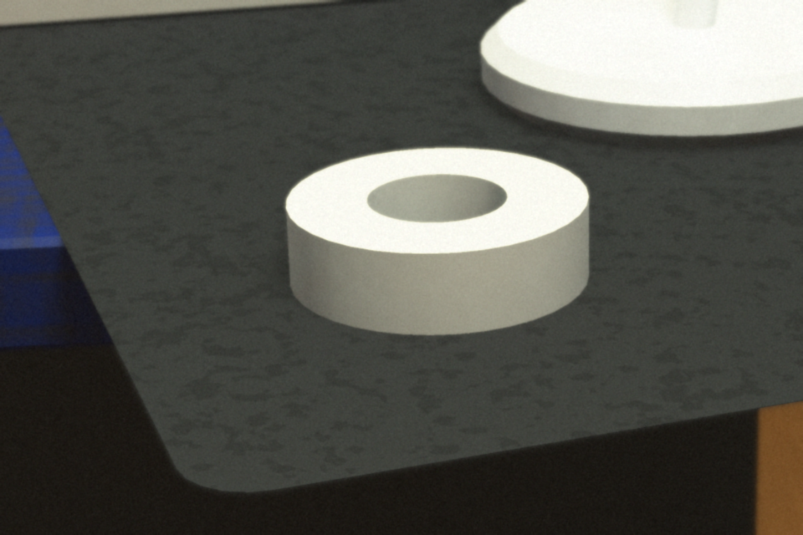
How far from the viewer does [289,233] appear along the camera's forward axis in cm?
53.7

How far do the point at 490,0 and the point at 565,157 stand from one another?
15.4 cm

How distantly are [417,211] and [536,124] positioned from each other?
0.097m

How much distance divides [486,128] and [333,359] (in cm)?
15.4

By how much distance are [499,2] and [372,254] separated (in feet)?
0.867

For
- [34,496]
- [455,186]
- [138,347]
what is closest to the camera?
[138,347]

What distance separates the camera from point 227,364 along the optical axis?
506 millimetres

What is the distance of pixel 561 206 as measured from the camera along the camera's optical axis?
0.534 metres

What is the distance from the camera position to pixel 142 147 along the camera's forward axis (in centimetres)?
64.0

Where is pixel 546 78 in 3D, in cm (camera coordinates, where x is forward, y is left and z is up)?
(63.4, -3.8, 5.0)

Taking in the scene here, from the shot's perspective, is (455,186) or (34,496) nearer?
(455,186)

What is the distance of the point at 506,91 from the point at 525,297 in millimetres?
139

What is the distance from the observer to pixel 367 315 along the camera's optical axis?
0.519m

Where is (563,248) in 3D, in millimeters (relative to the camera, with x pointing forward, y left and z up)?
(524, -35, 4)

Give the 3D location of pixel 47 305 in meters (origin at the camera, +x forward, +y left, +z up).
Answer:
(0.586, 0.087, -0.009)

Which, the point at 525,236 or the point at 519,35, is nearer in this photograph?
the point at 525,236

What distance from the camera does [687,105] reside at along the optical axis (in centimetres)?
61.6

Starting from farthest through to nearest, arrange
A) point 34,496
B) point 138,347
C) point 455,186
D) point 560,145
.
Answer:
point 34,496 → point 560,145 → point 455,186 → point 138,347

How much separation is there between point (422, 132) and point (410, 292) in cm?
13.7

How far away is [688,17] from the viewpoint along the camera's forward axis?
661mm

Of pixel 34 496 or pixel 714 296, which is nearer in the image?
pixel 714 296

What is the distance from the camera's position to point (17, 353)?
1.478 meters

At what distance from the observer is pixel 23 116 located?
0.669 m
